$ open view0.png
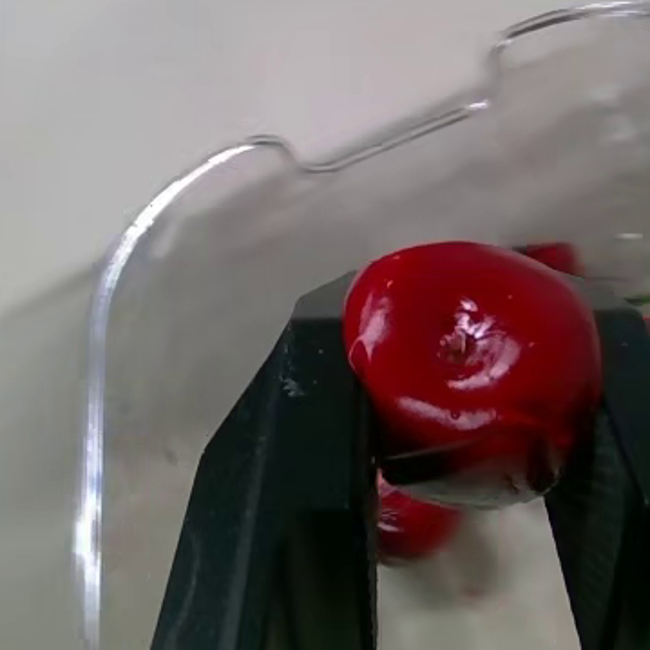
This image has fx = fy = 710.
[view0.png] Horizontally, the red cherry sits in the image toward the right.
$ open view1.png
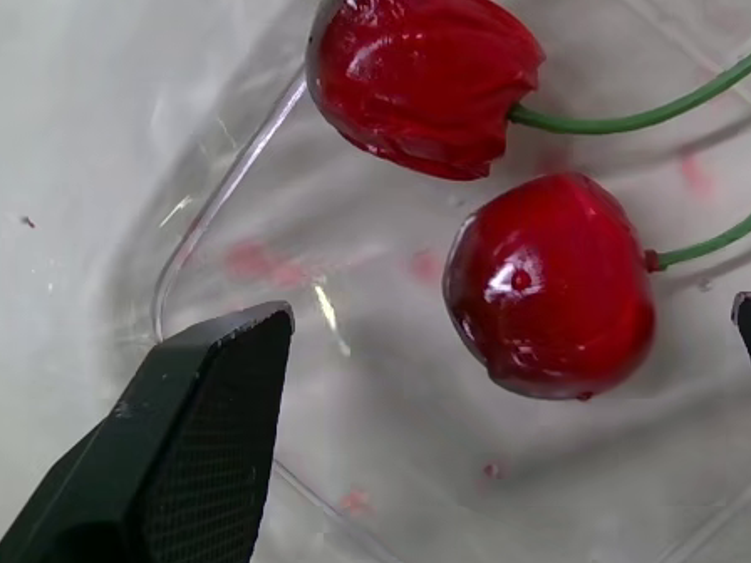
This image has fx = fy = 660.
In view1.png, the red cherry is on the right.
